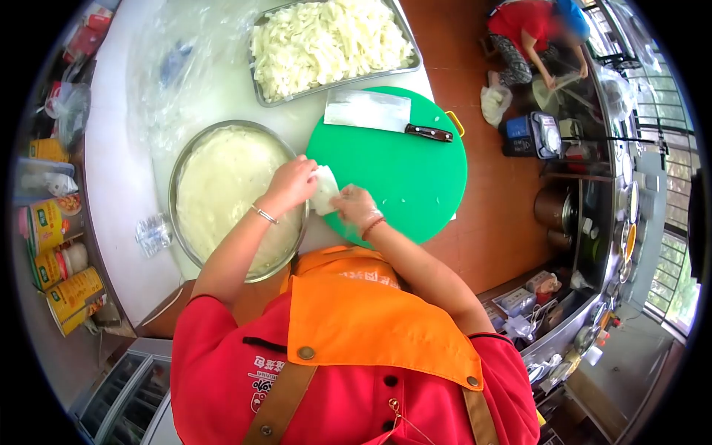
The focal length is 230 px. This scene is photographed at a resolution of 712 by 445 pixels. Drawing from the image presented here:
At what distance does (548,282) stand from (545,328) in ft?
1.427

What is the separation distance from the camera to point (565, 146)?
121.2 centimetres

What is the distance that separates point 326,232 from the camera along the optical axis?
0.590 metres

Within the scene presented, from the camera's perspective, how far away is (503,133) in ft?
4.106

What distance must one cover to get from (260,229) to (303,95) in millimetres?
347

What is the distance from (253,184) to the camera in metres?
0.503

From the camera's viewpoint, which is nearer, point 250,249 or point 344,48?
point 250,249

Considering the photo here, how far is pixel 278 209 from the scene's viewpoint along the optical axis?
0.387 m

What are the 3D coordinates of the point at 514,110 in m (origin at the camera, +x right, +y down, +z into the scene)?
(1.148, -0.841, 1.225)

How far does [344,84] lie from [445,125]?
27.4 cm

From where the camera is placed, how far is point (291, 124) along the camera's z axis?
1.725 feet

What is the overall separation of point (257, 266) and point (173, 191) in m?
0.333

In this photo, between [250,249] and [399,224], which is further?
[399,224]

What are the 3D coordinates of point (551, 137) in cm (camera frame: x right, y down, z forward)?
(116.8, -53.4, 93.1)

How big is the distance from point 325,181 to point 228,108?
0.359m

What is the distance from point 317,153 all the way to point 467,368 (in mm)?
500

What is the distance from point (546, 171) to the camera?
4.769 ft

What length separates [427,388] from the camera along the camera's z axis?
6.46 inches

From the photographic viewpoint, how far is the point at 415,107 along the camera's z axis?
0.506m

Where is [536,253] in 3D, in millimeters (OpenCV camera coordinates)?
(1459, 237, 1442)
